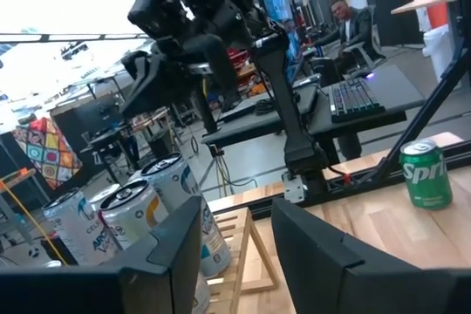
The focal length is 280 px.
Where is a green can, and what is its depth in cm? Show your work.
Pixel: (421, 157)
Edges: (417, 141), (434, 210)
Size in the image = sqrt((434 - 417)^2 + (210 - 141)^2) = 71 px
Physical size ≈ 13.3 cm
Depth = focal length * physical size / size in the image = 280 * 13.3 / 71 = 52.5 cm
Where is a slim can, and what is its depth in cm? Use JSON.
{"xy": [167, 173], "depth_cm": 31.3}
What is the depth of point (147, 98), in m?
0.318
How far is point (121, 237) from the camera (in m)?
0.272
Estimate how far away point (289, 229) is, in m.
0.086
